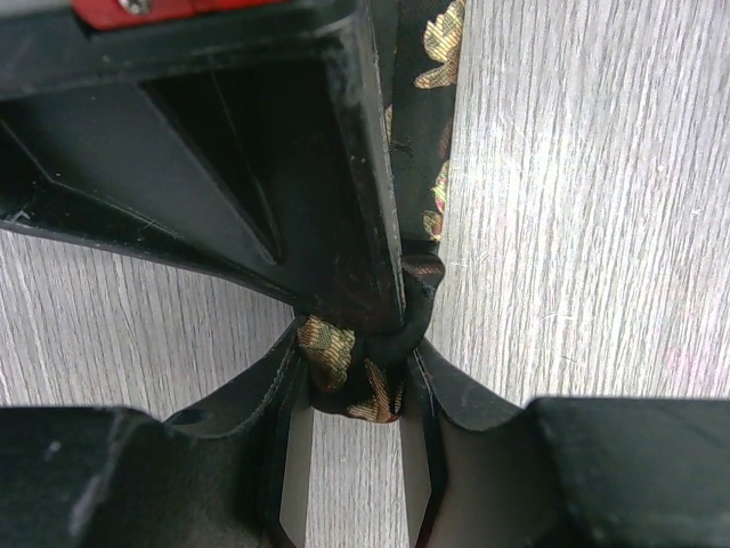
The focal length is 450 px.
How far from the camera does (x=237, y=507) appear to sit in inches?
2.30

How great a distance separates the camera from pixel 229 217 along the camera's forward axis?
6.8 centimetres

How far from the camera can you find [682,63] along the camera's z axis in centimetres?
12.7

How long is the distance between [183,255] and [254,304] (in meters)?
0.077

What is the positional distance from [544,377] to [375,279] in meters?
0.101

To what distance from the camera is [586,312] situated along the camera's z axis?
0.489 ft

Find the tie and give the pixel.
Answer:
(348, 370)

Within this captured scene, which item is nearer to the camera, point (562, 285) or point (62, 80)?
point (62, 80)

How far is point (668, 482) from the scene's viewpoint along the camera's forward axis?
3.1 centimetres

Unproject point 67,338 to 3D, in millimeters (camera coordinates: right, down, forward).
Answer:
(-108, 22, 160)

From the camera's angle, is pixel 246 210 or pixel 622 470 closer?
pixel 622 470

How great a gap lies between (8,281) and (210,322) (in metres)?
0.072

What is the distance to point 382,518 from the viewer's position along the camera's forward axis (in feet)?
0.579

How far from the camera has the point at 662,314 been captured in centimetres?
14.8

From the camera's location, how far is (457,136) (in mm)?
135

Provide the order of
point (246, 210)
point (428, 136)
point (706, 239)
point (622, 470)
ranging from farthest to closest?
point (706, 239), point (428, 136), point (246, 210), point (622, 470)

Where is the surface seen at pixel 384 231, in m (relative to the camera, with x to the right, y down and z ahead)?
(0.003, -0.007, 0.071)

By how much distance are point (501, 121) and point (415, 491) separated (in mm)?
104
